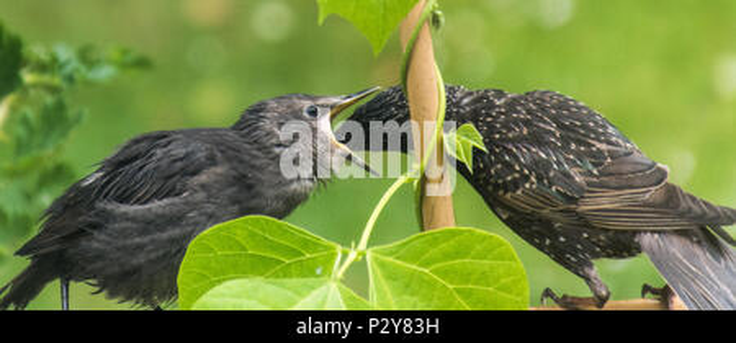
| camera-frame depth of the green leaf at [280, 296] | 22 inches |
